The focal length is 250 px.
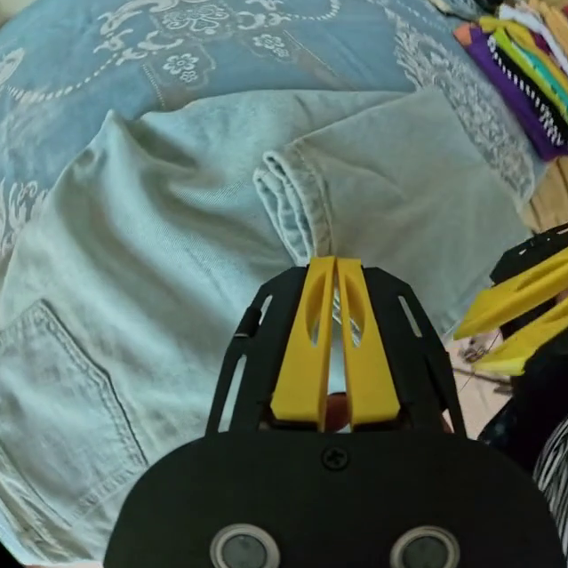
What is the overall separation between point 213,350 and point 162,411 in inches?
3.79

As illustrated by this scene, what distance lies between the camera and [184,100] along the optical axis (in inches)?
12.39

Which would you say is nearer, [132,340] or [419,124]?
[132,340]

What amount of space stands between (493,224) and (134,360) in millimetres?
646

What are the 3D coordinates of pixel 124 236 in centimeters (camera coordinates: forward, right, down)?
(25.4, -18.4, -5.0)

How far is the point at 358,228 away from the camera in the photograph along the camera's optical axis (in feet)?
1.013

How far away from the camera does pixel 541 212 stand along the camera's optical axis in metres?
1.451

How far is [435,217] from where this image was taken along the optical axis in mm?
343

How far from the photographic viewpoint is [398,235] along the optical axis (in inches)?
12.74

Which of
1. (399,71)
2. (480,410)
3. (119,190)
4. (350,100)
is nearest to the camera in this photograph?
(119,190)

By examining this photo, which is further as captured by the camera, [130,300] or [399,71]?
[399,71]

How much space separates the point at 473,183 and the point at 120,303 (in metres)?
0.619

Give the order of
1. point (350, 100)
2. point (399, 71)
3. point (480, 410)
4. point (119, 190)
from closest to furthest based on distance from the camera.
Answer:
point (119, 190)
point (350, 100)
point (399, 71)
point (480, 410)

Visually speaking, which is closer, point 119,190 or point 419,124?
point 119,190

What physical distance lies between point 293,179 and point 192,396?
26.1cm

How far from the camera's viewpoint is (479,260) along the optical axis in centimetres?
36.0

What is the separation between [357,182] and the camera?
31.1 cm

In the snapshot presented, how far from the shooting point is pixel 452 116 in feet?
1.186

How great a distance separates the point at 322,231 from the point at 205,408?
242 millimetres

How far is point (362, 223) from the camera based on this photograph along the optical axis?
1.018 feet

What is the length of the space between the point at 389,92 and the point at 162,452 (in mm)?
640

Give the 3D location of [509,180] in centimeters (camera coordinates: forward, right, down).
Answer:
(45.5, 60.6, -28.5)

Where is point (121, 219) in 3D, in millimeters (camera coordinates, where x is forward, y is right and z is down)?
(251, -189, -69)
